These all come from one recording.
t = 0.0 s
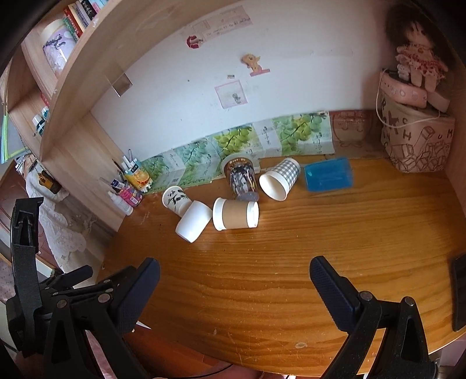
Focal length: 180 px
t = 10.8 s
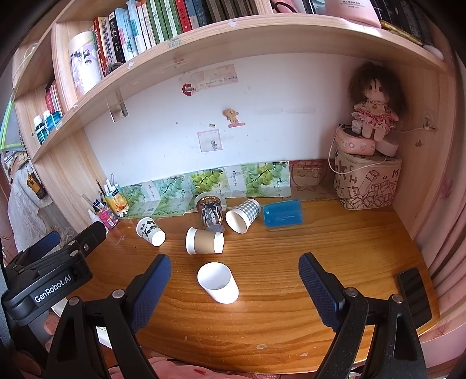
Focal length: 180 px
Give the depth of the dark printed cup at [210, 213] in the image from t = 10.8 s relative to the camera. 19.5 inches
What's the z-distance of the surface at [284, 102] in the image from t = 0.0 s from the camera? 15.7 inches
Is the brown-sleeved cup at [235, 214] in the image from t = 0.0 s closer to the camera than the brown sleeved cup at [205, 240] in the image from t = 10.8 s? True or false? True
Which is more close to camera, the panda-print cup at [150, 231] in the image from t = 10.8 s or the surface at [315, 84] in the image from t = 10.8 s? The surface at [315, 84] in the image from t = 10.8 s
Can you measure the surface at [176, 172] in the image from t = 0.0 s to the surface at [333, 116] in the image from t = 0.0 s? 23.7 inches
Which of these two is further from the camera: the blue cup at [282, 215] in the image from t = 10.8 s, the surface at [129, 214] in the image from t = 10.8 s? The surface at [129, 214] in the image from t = 10.8 s
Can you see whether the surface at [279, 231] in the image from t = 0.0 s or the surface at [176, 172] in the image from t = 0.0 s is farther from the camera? The surface at [176, 172] in the image from t = 0.0 s
